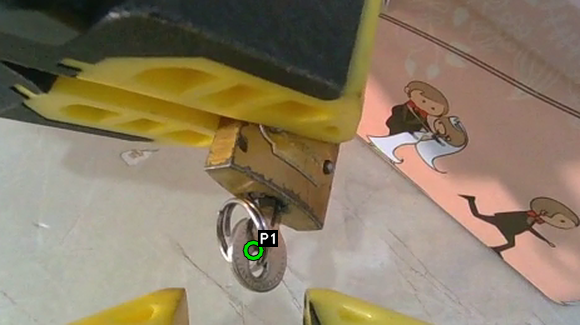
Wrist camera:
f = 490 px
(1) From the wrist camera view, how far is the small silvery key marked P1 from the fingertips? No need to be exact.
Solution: 13mm.
